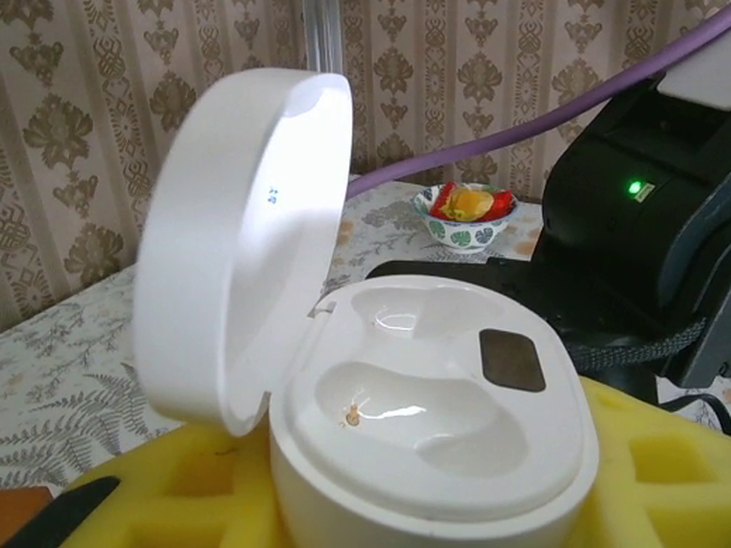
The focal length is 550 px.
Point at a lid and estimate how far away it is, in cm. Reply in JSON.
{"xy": [216, 347], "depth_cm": 4.7}
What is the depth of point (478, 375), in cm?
6.9
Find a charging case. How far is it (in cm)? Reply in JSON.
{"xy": [431, 421], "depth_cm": 6.2}
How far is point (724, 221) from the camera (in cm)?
16.6
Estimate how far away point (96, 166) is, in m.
0.575
